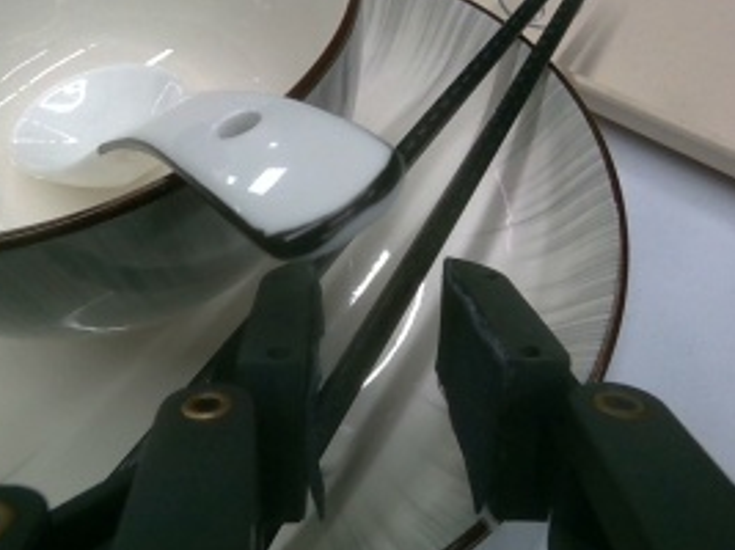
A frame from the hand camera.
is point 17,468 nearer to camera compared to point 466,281 no
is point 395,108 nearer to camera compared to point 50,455 no
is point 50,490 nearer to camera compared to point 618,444 no
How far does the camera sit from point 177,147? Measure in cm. 7.1 cm
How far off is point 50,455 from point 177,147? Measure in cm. 8.9 cm
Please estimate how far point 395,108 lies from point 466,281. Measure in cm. 9.6 cm
